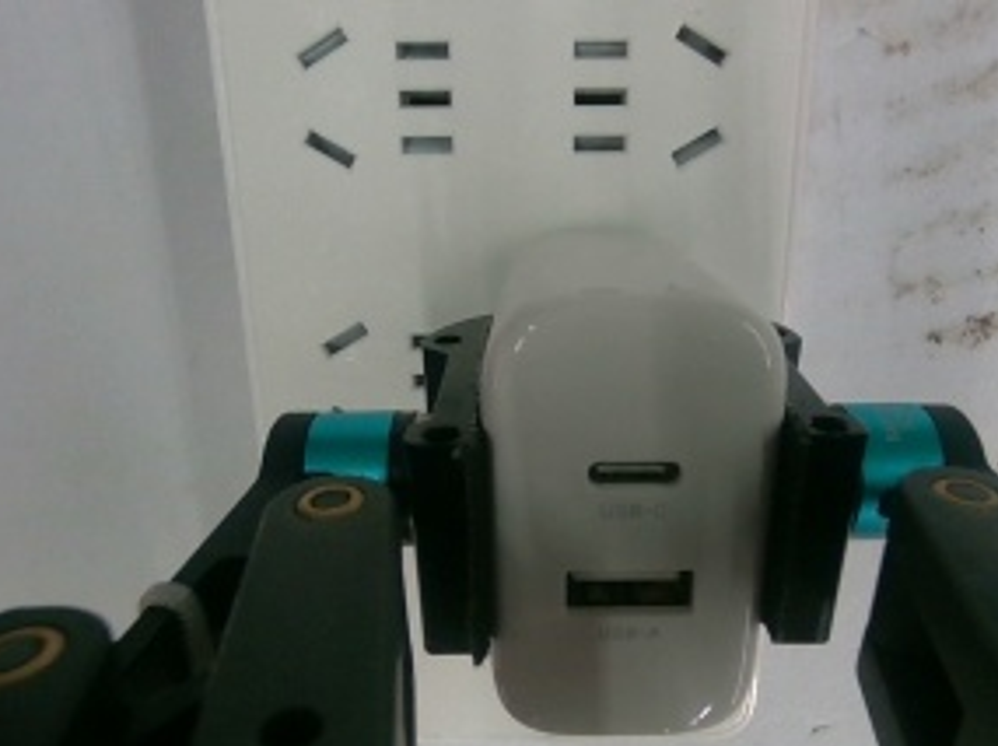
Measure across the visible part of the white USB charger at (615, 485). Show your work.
Real size ≈ 3.2 cm
Edges: (495, 485), (768, 485)
Size in the image = 768 - 495 = 273 px
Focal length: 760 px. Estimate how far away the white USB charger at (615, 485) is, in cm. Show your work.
Depth = focal length * real size / size in the image = 760 * 3.2 / 273 = 8.9 cm
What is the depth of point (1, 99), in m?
0.138
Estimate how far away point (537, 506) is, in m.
0.090
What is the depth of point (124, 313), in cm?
14.9
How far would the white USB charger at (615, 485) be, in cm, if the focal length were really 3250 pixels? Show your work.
Depth = focal length * real size / size in the image = 3250 * 3.2 / 273 = 38.1 cm
